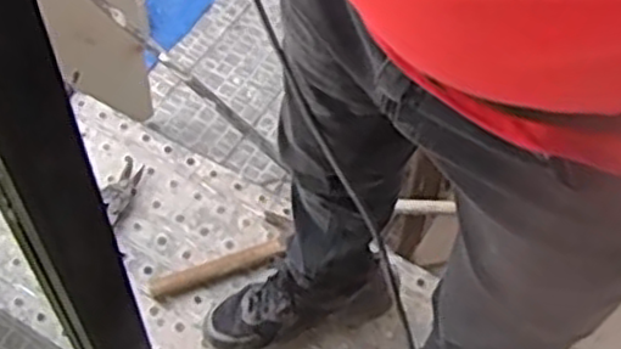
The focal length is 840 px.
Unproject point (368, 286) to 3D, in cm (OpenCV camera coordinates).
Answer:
(9.0, 17.6, 132.6)

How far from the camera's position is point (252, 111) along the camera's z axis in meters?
2.822

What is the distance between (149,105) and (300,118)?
6.859ft

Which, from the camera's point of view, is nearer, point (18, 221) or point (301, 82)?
point (18, 221)

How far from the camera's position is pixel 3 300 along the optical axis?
134.4cm

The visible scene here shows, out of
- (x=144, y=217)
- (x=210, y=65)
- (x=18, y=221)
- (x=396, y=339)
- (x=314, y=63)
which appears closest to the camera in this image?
(x=18, y=221)

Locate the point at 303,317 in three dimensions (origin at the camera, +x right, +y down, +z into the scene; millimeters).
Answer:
(-11, 223, 1306)

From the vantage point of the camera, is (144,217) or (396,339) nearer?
(396,339)

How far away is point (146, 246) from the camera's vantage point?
141.4 centimetres

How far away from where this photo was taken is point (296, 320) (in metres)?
1.303

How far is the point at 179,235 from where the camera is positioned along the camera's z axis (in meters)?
1.428

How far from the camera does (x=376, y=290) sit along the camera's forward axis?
132.0cm

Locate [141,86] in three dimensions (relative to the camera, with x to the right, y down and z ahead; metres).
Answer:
(-0.554, -0.288, 2.711)

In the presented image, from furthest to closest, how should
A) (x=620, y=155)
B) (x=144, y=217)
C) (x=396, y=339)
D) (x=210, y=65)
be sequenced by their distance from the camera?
(x=210, y=65), (x=144, y=217), (x=396, y=339), (x=620, y=155)

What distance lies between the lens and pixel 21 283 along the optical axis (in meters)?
1.338

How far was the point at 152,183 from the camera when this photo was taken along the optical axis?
4.857 feet

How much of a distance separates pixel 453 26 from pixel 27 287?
1.134 meters

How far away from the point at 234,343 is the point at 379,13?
3.192ft

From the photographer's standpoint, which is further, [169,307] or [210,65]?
[210,65]

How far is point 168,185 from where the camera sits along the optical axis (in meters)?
1.478

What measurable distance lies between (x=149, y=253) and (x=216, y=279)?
12.7 cm

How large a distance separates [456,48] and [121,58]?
2.156 metres

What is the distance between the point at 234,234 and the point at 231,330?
0.200m
